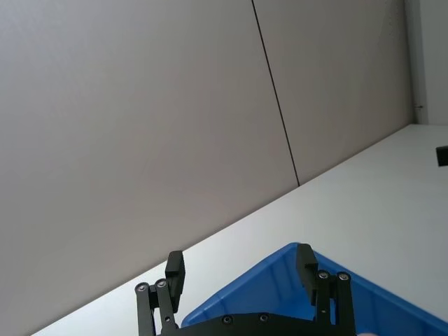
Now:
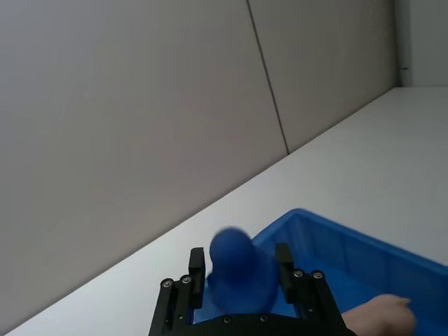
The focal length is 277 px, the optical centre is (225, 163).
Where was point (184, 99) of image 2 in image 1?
[200, 131]
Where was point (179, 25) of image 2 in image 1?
[200, 66]
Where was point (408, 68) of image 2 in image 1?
[423, 106]
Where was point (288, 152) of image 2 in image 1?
[298, 184]
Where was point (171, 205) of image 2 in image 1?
[182, 228]
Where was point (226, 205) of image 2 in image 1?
[234, 232]
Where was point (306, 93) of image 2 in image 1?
[318, 128]
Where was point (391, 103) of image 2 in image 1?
[404, 141]
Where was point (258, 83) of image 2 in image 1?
[271, 118]
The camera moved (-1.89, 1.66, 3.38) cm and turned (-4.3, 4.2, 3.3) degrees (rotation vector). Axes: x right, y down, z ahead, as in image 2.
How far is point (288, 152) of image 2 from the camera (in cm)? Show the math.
In image 1: (298, 184)
Lens distortion: small
With the camera's turn undone = (298, 184) rotated by (4.3, -4.2, -3.3) degrees = (277, 159)
Parallax in x = 277 - 288 = -11 px
Pixels from centre = 277 - 225 = 52 px
Depth = (focal length · move right - pixels from centre · move ahead) / parallax = (277 · (-1.89) - 52 · 3.38) / (-11) = (-523.53 - 175.76) / (-11) = -699.29 / (-11) = 63.6 cm
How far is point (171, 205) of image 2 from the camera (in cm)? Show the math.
In image 1: (182, 228)
Lens distortion: small
With the camera's turn undone = (182, 228) rotated by (4.3, -4.2, -3.3) degrees = (165, 210)
Parallax in x = 165 - 171 = -6 px, too small to triangulate
Depth ≈ 51.4 cm
